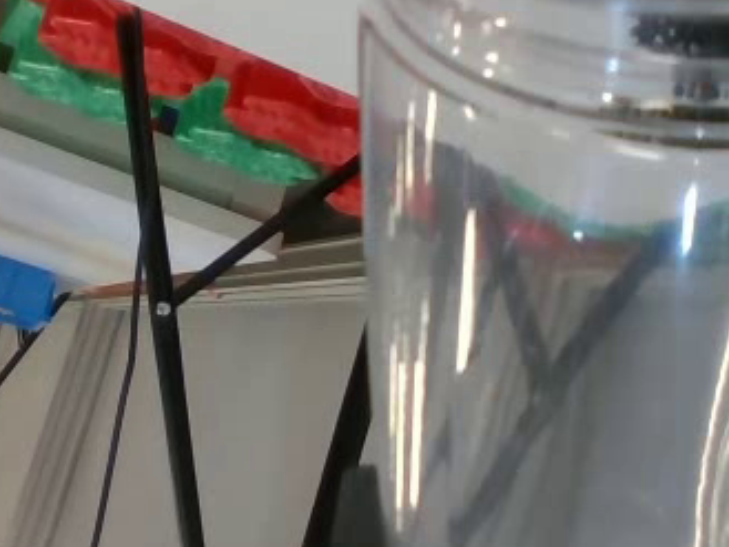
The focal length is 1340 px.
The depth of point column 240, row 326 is 2.13 metres.
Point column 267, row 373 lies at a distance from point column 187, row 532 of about 1.10 metres.
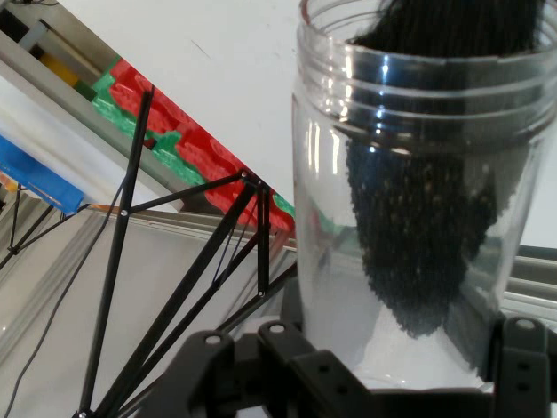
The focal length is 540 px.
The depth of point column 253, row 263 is 1.20 metres.
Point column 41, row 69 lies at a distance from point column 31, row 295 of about 2.00 metres.
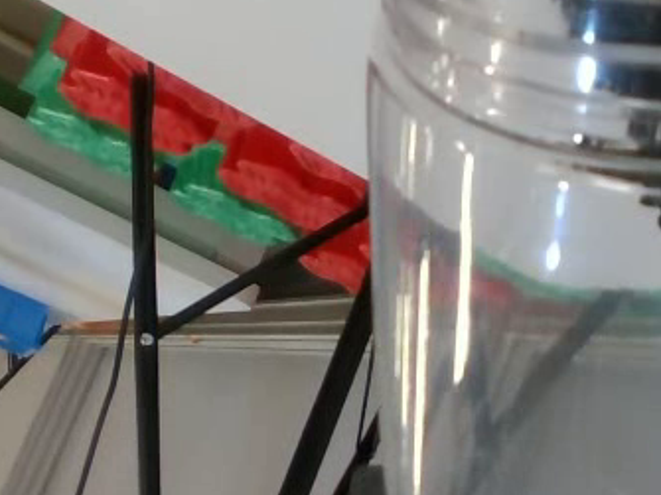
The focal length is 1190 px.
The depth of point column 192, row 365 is 2.20 metres.
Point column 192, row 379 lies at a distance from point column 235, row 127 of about 1.25 metres.
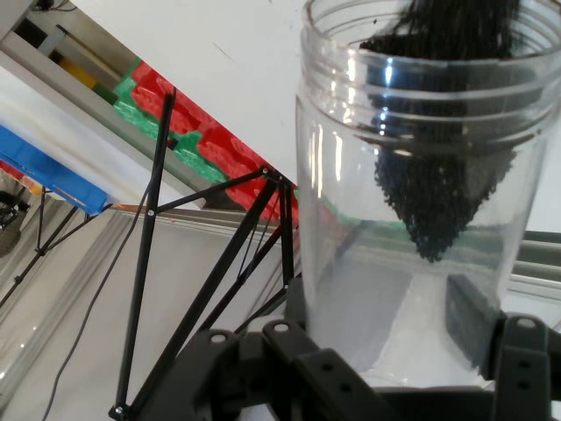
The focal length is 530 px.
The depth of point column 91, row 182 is 2.03 metres.
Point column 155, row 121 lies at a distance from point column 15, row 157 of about 1.14 metres.
